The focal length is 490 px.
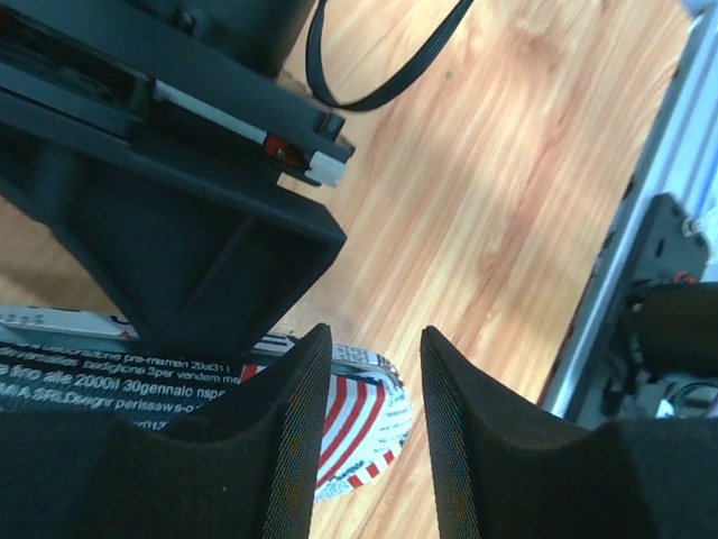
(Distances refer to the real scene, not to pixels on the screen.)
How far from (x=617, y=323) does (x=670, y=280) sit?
0.223 ft

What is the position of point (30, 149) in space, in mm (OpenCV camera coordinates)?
(-64, -23, 96)

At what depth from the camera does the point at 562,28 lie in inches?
12.16

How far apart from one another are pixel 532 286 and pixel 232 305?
0.643 feet

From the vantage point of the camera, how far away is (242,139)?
0.401 feet

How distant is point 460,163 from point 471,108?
0.03 m

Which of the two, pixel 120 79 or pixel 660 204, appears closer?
pixel 120 79

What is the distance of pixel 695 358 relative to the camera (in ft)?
0.88

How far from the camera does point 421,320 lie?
9.57 inches

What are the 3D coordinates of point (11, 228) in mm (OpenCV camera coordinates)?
(-119, -14, 169)

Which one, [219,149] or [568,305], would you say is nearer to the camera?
[219,149]

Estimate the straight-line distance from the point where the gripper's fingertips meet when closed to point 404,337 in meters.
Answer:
0.09

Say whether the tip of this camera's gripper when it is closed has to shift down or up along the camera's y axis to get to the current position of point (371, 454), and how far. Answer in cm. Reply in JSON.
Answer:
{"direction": "down", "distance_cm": 4.6}

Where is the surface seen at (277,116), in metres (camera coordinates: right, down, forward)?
(-0.017, -0.033, 0.104)

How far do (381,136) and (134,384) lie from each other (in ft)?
0.53

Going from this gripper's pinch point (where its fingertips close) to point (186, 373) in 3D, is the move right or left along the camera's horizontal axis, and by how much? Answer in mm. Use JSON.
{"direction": "left", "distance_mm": 54}

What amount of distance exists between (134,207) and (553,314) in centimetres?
24.5

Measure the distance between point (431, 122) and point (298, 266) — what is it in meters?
0.15

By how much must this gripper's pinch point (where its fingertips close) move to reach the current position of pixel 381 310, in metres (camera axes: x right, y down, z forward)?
(0.007, 0.000, 0.084)

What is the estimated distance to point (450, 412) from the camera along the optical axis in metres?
0.09

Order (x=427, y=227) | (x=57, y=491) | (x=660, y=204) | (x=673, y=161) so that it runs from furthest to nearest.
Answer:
(x=673, y=161) → (x=660, y=204) → (x=427, y=227) → (x=57, y=491)

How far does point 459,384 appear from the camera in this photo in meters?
0.10

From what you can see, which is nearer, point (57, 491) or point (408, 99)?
point (57, 491)

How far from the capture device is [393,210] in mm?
240

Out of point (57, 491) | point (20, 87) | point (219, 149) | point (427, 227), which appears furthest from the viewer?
point (427, 227)

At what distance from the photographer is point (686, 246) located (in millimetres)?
343

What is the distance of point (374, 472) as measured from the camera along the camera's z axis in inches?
7.01
